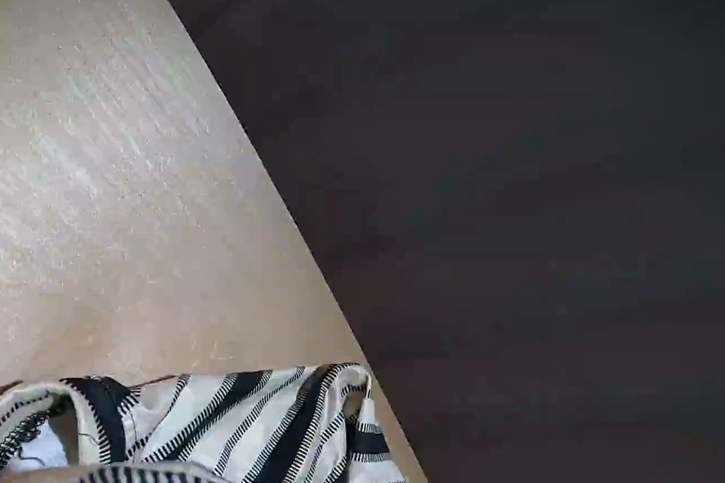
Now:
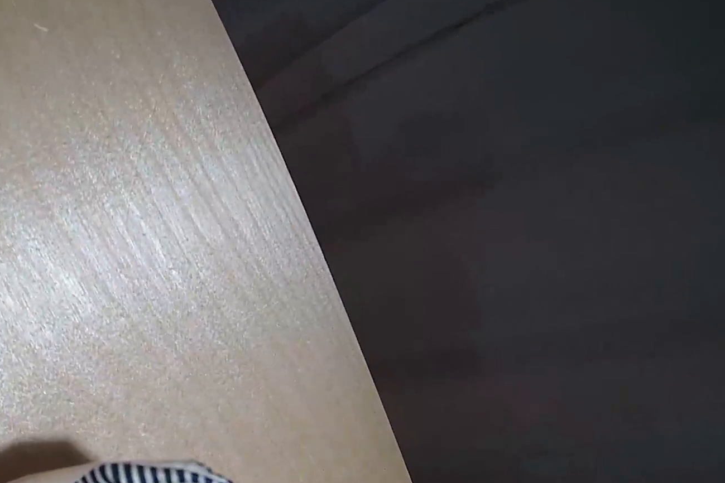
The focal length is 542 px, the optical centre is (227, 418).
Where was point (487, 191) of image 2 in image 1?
[371, 84]
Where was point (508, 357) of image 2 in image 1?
[410, 235]
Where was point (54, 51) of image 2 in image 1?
[35, 2]
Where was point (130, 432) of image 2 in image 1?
[141, 281]
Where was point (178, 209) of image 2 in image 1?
[142, 113]
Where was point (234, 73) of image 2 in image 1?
[161, 4]
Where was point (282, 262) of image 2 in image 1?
[221, 148]
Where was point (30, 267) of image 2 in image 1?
[52, 164]
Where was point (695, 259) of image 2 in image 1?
[560, 121]
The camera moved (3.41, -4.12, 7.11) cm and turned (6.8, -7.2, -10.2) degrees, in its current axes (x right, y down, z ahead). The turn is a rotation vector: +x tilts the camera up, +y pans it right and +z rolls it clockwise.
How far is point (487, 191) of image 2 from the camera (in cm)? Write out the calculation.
In image 1: (371, 84)
Lens distortion: too large to triangulate
Estimated depth ≈ 65.2 cm
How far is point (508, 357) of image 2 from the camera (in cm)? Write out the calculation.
In image 1: (410, 235)
Lens distortion: too large to triangulate
Estimated depth ≈ 74.7 cm
